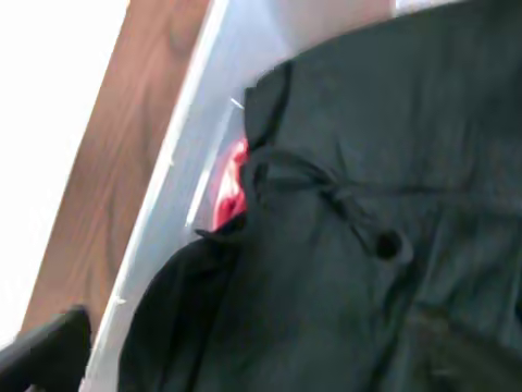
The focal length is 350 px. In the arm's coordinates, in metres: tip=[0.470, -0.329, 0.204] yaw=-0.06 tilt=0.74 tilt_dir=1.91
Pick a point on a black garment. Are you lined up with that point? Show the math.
Black garment: at (413, 218)
Going straight down, the gripper lands at: (305, 297)
Gap right in the image: about 0.060 m
Gap up in the image: about 0.045 m
Image right, in the arm's axes = (cos(yaw), sin(yaw)) = (cos(-0.06), sin(-0.06)) = (0.998, -0.060)
Image up, in the arm's axes = (-sin(yaw), cos(yaw)) = (0.060, 0.998)
Move = gap right * image right + gap up * image up = 0.060 * (0.998, -0.060) + 0.045 * (0.060, 0.998) = (0.063, 0.041) m
Target = tip + move = (0.470, -0.329) + (0.063, 0.041) = (0.533, -0.288) m
Distance to move = sqrt(0.063^2 + 0.041^2) = 0.075 m
Lined up (within 0.02 m)? 0.075 >= 0.02, so no
